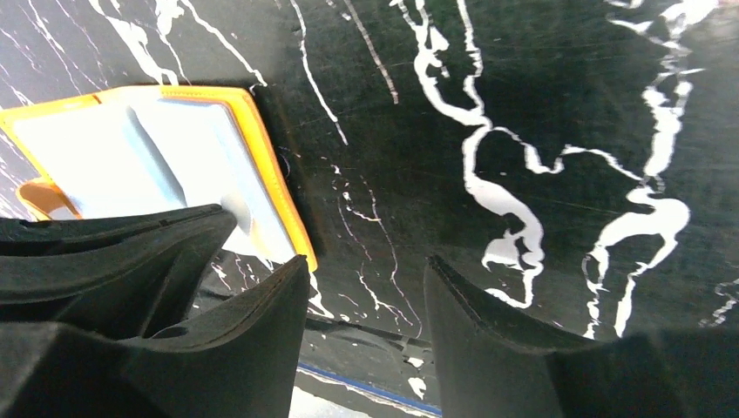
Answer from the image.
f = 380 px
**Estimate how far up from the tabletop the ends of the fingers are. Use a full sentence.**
To bring its tips level with the tabletop, the hand must descend 2.5 centimetres.

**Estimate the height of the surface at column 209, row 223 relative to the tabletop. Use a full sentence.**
Measured up from the tabletop, the surface at column 209, row 223 is at 2.8 centimetres.

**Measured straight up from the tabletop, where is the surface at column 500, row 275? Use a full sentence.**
Relative to the tabletop, the height of the surface at column 500, row 275 is 0.0 centimetres.

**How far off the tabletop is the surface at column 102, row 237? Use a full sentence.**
Relative to the tabletop, the height of the surface at column 102, row 237 is 6.6 centimetres.

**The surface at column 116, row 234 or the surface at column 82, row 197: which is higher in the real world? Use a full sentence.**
The one that's higher is the surface at column 116, row 234.

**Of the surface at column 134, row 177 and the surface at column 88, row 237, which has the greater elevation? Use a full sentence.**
Of the surface at column 134, row 177 and the surface at column 88, row 237, the surface at column 88, row 237 is higher.

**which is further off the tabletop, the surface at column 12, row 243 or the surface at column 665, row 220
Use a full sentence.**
The one that's higher is the surface at column 12, row 243.

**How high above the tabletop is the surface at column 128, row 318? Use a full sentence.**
Relative to the tabletop, the height of the surface at column 128, row 318 is 7.9 centimetres.

